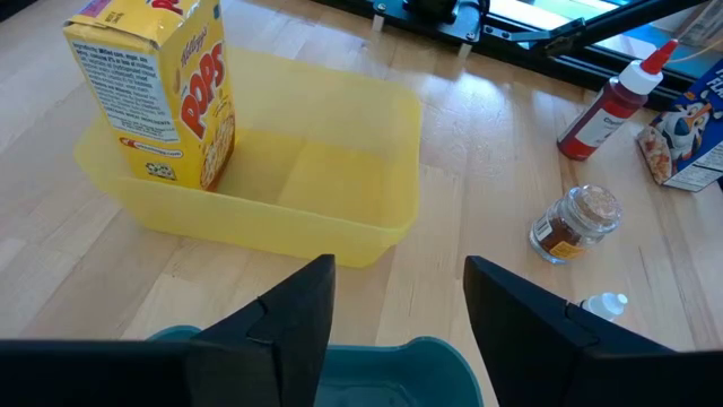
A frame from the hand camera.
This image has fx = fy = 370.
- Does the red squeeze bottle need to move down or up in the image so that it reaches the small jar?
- down
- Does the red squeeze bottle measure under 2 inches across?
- yes
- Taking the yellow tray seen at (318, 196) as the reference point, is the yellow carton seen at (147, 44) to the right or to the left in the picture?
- left
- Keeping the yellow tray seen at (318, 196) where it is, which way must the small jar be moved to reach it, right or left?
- left
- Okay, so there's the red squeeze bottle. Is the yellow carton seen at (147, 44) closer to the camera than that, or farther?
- closer
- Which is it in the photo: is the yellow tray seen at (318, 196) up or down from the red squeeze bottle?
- down
